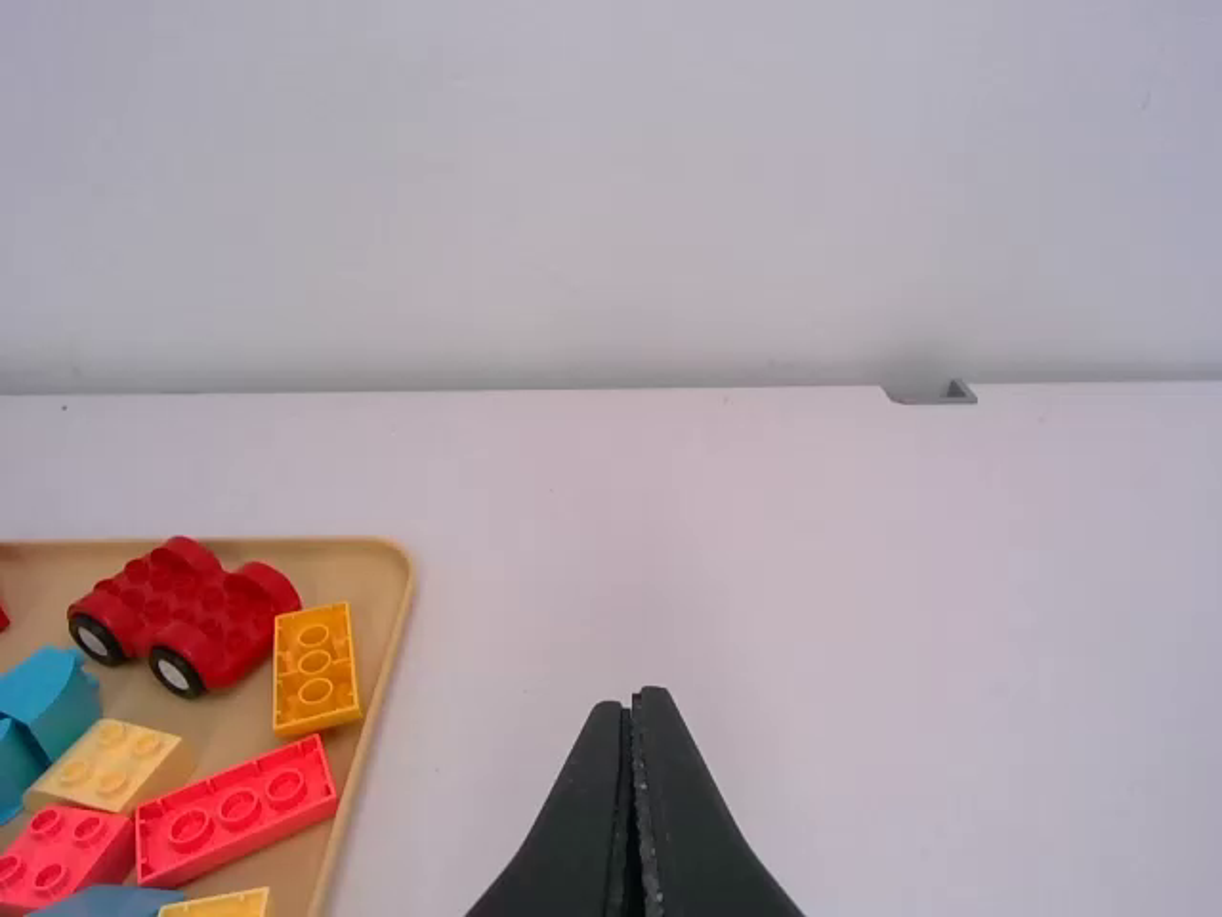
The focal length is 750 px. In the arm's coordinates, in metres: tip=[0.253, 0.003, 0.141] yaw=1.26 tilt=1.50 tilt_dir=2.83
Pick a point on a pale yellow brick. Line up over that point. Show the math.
Pale yellow brick: at (109, 763)
Going straight down, the gripper lands: below the picture
Error right in the picture: about -0.193 m
Error up in the picture: about 0.118 m
Picture right, in the arm's axes = (cos(yaw), sin(yaw)) = (cos(1.26), sin(1.26)) = (0.306, 0.952)
Picture up, in the arm's axes = (-sin(yaw), cos(yaw)) = (-0.952, 0.306)
Move = error right * picture right + error up * picture up = -0.193 * (0.306, 0.952) + 0.118 * (-0.952, 0.306) = (-0.171, -0.148) m
Target = tip + move = (0.253, 0.003) + (-0.171, -0.148) = (0.082, -0.145) m
Distance to move = sqrt((-0.171)^2 + (-0.148)^2) = 0.226 m
Lined up to begin with (within 0.02 m)? 0.226 >= 0.02, so no
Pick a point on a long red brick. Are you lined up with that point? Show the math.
Long red brick: at (237, 810)
Going straight down, the gripper lands: below the picture
Error right in the picture: about -0.142 m
Error up in the picture: about 0.103 m
Picture right, in the arm's axes = (cos(yaw), sin(yaw)) = (cos(1.26), sin(1.26)) = (0.306, 0.952)
Picture up, in the arm's axes = (-sin(yaw), cos(yaw)) = (-0.952, 0.306)
Move = error right * picture right + error up * picture up = -0.142 * (0.306, 0.952) + 0.103 * (-0.952, 0.306) = (-0.142, -0.104) m
Target = tip + move = (0.253, 0.003) + (-0.142, -0.104) = (0.111, -0.101) m
Distance to move = sqrt((-0.142)^2 + (-0.104)^2) = 0.176 m
Lined up (within 0.02 m)? 0.176 >= 0.02, so no
